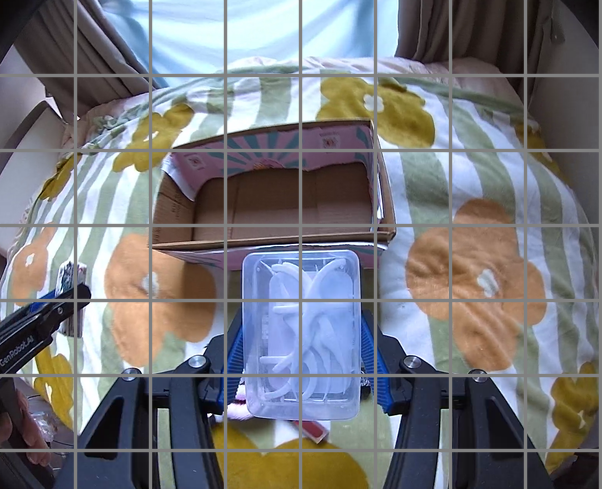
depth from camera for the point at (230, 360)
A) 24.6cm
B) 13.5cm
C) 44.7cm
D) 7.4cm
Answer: D
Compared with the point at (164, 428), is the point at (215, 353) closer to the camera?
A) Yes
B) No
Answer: A
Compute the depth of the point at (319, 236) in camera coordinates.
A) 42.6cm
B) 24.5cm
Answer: B
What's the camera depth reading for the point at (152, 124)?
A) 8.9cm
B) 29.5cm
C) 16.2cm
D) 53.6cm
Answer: D
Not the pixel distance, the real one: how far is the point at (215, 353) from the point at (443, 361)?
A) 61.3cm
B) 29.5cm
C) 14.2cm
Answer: B
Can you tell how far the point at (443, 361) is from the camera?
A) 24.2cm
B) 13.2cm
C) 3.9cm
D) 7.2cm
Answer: A
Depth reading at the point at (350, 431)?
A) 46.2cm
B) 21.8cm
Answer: B
